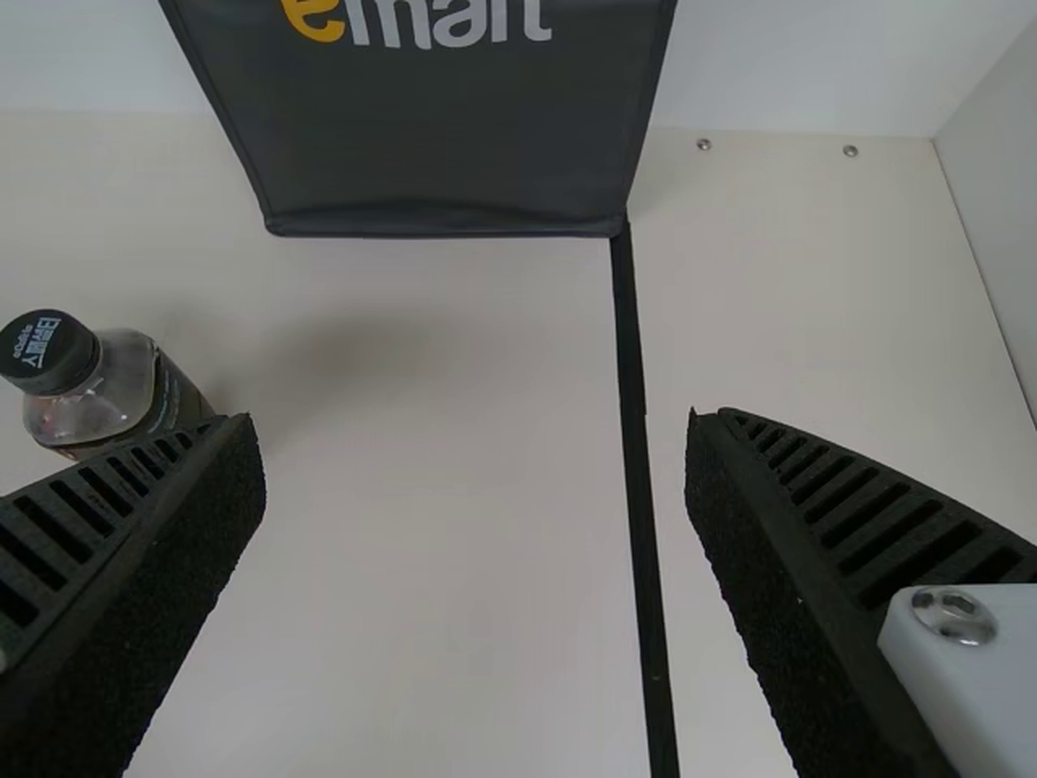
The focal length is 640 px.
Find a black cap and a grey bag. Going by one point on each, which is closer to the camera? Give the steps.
Black cap: at (49, 352), depth ≈ 29.3 cm
Grey bag: at (379, 117), depth ≈ 41.4 cm
Depths: 29.3 < 41.4
Answer: black cap
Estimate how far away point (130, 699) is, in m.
0.074
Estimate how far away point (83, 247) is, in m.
0.513
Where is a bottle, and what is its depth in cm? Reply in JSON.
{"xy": [102, 389], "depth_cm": 31.9}
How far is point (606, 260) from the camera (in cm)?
53.0
